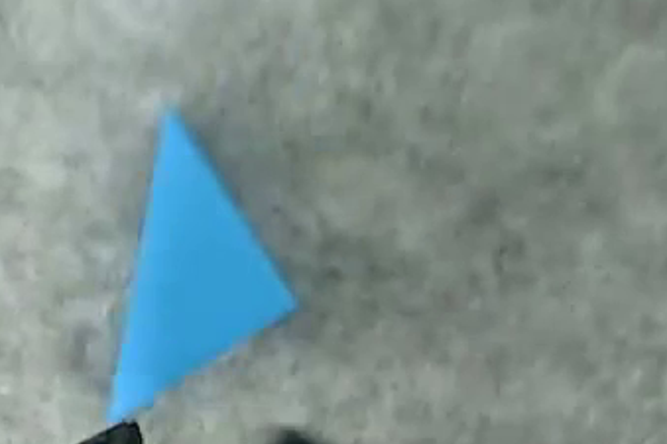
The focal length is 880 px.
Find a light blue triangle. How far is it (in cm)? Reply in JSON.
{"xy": [195, 274], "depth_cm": 13.7}
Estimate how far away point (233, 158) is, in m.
0.139
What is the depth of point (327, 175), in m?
0.138
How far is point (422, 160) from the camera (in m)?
0.137
